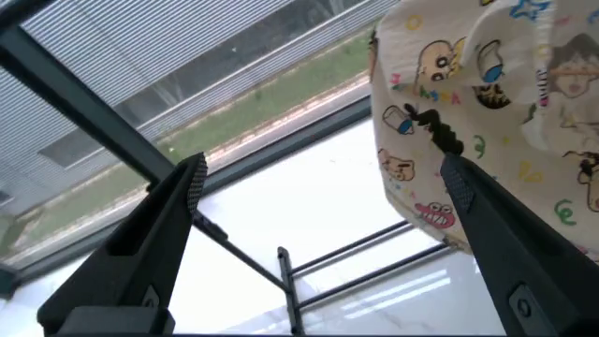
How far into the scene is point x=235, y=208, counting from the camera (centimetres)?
It's about 139.9 cm away.
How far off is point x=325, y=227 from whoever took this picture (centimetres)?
I'd estimate 119.4 cm.
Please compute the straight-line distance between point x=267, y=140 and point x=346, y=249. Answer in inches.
About 24.4 in apart.
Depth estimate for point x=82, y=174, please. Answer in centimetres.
Its depth is about 136.6 cm.
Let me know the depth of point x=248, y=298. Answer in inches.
About 45.7 in.
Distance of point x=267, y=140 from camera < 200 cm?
yep
